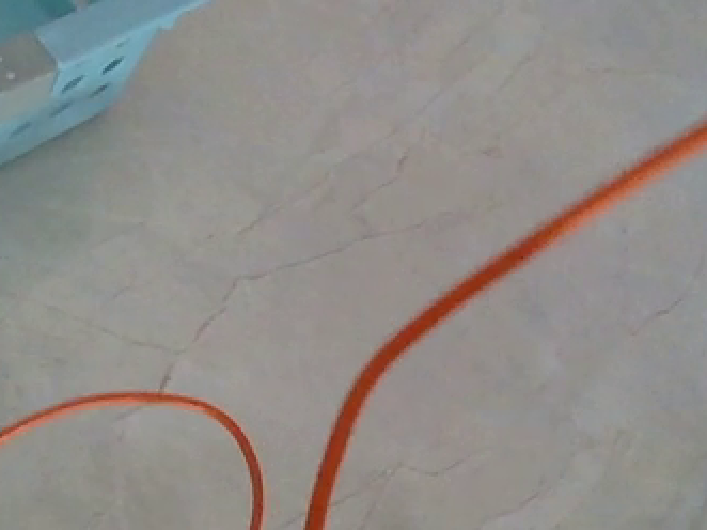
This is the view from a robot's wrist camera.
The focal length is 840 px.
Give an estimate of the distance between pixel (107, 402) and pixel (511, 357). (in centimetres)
About 16.3 cm
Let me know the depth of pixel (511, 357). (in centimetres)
About 33.6 cm
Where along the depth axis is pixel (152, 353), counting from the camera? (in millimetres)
About 263 mm
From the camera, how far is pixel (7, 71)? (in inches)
About 7.2 in
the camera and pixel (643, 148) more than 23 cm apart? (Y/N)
Y
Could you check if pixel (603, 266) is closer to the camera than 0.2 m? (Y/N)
N
